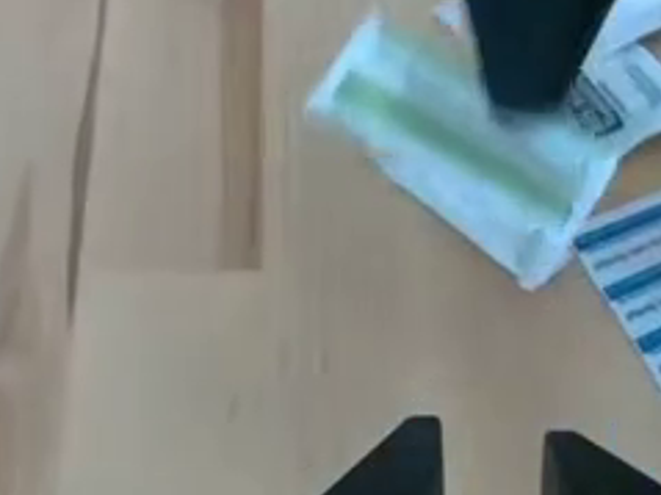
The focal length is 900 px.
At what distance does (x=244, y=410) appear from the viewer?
20.4cm

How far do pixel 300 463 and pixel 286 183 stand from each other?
0.074 m

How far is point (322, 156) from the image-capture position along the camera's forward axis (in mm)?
242

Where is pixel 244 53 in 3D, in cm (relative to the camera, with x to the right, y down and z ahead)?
(-2.3, -5.4, 25.6)

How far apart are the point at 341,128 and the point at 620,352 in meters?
0.095

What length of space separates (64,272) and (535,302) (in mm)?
115

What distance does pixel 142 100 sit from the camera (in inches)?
9.60

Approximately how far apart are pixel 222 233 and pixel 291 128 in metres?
0.038

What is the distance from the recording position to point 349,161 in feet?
0.795

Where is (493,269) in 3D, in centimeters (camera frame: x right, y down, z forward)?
(4.3, 0.6, 23.0)

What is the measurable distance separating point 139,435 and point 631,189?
148 mm

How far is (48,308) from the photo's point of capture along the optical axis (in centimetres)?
21.1

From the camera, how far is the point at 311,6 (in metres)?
0.269

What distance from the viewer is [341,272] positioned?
22.5cm

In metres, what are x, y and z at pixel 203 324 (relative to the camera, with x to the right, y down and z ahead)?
(-0.029, 0.018, 0.214)

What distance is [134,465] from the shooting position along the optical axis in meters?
0.195

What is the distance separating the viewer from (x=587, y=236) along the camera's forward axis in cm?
23.8

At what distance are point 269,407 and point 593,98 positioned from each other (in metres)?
0.134
